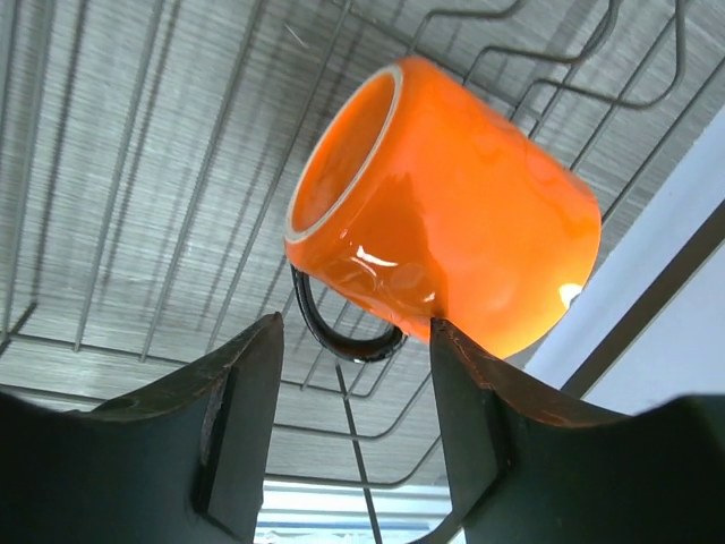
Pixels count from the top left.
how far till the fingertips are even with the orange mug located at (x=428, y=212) About 2.0 centimeters.
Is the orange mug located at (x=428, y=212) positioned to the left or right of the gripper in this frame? Right.
